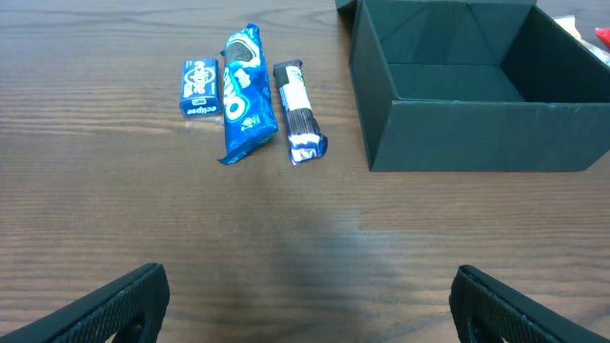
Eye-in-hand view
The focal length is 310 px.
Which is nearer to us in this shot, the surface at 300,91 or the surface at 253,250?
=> the surface at 253,250
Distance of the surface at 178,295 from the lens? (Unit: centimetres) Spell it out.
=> twenty-one centimetres
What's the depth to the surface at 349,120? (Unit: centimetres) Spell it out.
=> thirty-two centimetres
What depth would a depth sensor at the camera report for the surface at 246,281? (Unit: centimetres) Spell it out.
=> twenty-one centimetres
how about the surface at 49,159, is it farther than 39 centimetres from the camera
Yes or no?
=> no
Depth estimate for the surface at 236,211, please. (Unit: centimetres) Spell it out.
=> twenty-five centimetres
